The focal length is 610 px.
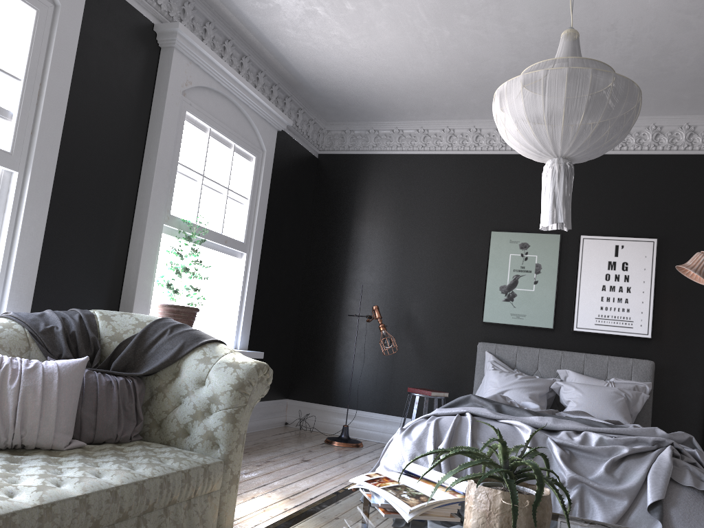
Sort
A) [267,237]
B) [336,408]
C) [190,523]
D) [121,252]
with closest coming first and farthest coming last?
[190,523]
[121,252]
[267,237]
[336,408]

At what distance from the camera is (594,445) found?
406 cm

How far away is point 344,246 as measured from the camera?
25.3 ft

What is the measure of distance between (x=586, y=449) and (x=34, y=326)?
3.42 metres

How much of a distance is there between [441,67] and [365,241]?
2388mm

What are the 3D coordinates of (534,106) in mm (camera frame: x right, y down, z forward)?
(938, -874, 3133)

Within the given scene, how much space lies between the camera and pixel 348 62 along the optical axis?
616 cm

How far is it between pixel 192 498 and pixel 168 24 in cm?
367

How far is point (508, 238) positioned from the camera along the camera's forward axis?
697 centimetres

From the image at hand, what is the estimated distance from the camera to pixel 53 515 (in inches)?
86.1

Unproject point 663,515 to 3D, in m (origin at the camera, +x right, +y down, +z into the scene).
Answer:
(1.85, 1.42, 3.61)

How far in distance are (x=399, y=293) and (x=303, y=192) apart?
5.80ft

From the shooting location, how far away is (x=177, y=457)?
3.03 metres

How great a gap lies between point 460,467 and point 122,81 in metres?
4.10

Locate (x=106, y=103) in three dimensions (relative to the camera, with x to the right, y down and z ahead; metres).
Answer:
(-1.81, -1.27, 4.48)

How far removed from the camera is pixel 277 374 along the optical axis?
24.2ft

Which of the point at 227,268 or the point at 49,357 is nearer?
the point at 49,357

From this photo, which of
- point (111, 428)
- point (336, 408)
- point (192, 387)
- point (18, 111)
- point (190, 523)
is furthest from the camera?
point (336, 408)

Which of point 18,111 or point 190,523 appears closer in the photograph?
point 190,523

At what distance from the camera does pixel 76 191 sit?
4.29 m

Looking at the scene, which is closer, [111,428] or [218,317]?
[111,428]

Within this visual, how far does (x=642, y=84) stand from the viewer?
19.3ft

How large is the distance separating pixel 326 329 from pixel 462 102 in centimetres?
314
